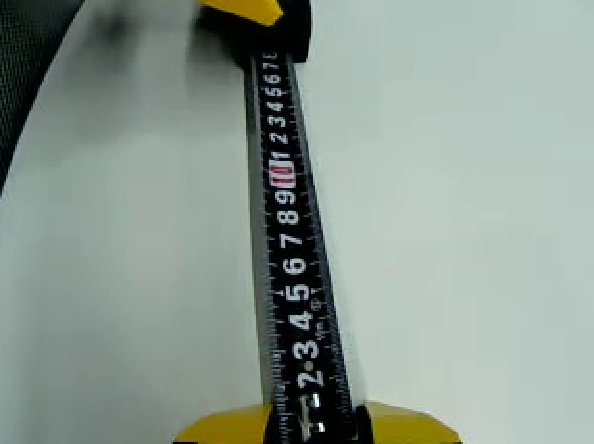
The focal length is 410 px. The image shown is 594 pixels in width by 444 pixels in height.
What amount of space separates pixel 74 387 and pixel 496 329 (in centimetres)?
16.2

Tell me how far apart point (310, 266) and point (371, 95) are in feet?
0.335

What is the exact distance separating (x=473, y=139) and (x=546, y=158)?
1.59 inches

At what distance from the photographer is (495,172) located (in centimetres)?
17.1

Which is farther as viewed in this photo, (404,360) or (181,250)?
(181,250)

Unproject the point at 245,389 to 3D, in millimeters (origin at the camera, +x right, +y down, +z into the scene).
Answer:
(-18, 57, 131)

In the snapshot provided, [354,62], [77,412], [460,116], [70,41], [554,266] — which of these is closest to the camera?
[77,412]

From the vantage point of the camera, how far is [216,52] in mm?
218

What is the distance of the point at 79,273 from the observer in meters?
0.154

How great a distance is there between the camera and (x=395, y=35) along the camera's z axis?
8.71 inches

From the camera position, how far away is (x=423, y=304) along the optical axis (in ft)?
0.470

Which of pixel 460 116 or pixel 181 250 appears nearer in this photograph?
pixel 181 250

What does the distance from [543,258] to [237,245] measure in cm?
12.7

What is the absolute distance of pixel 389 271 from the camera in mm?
151

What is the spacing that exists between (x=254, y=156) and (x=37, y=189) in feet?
0.376

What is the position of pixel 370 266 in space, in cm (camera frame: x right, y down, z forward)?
(2.7, 1.7, 15.2)

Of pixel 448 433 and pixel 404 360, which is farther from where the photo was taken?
pixel 404 360

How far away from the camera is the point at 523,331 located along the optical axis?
0.135 m

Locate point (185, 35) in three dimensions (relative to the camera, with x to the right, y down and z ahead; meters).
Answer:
(-0.070, -0.116, 0.230)

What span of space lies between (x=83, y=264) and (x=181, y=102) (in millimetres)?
95

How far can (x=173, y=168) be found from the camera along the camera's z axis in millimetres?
178

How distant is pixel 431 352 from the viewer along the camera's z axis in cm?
13.5

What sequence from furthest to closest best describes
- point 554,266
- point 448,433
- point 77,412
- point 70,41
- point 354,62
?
point 70,41, point 354,62, point 554,266, point 77,412, point 448,433
